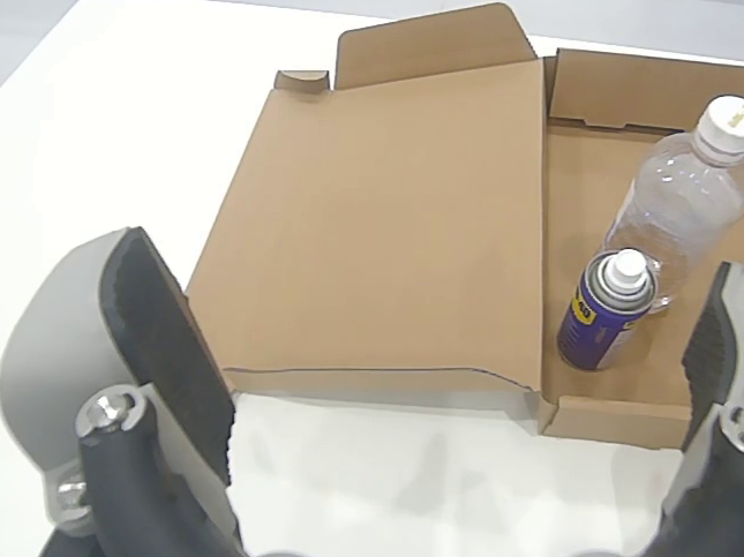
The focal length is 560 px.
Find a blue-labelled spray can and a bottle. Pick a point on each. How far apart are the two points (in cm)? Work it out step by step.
Blue-labelled spray can: pixel (615, 290), depth: about 31.8 cm
Bottle: pixel (692, 188), depth: about 31.4 cm
Gap across the image: about 7.3 cm
Depth gap = 31.8 - 31.4 = 0.4 cm
Distance = sqrt(gap across the image^2 + depth gap^2) = sqrt(7.3^2 + 0.4^2) = 7.3 cm
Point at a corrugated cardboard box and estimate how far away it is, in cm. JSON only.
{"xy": [410, 223], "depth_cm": 42.2}
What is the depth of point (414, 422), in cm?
37.6
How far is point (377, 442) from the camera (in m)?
0.37
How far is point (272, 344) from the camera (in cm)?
38.7
